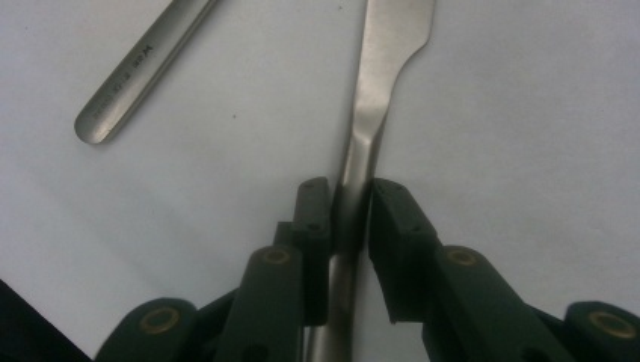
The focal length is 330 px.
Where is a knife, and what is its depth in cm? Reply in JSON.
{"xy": [104, 113], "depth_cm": 10.8}
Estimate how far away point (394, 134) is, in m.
0.107
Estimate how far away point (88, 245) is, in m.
0.114
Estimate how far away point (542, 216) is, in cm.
10.8
